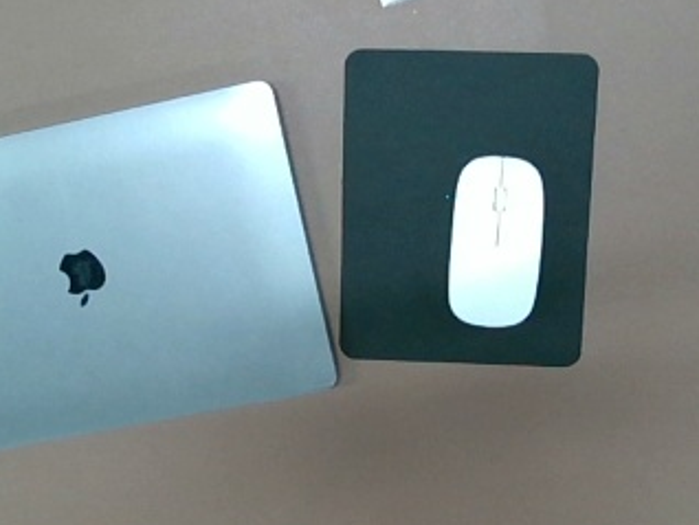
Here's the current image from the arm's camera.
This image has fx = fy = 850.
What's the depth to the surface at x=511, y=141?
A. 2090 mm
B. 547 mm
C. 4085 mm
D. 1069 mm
B. 547 mm
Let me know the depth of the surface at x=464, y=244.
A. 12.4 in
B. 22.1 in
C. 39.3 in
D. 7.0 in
B. 22.1 in
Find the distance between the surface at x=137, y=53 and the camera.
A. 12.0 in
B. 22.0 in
B. 22.0 in
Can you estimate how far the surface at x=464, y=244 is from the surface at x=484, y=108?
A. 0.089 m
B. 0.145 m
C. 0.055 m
A. 0.089 m
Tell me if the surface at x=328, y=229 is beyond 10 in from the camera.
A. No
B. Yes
B. Yes
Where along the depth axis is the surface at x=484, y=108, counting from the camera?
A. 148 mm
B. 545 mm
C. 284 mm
B. 545 mm
